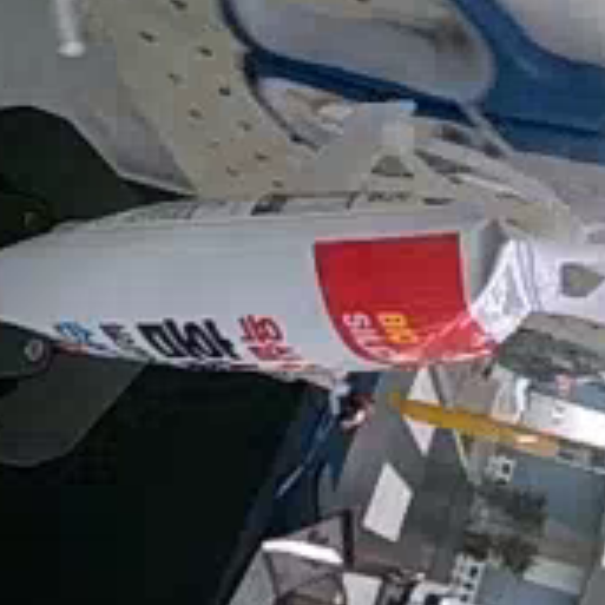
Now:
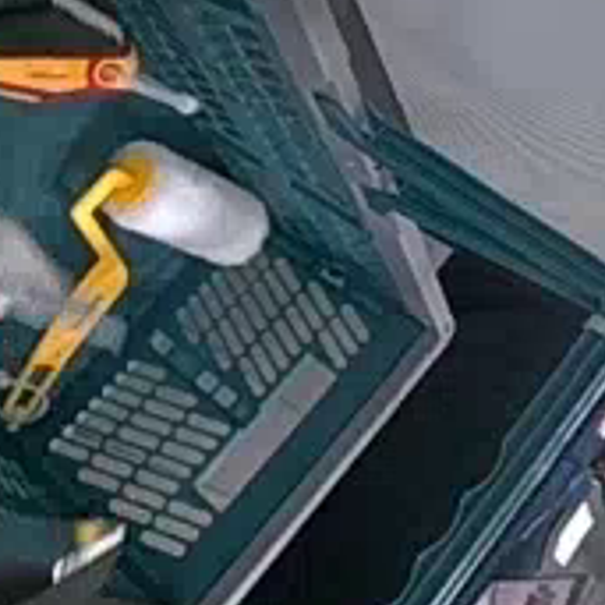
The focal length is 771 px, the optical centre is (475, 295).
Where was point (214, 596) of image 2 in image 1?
out of view
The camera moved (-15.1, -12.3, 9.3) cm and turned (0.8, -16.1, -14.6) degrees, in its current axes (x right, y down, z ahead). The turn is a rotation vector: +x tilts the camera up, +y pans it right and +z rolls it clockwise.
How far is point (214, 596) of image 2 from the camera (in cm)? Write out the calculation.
In image 1: out of view, so can't triangulate
Estimated depth ~ 35.8 cm
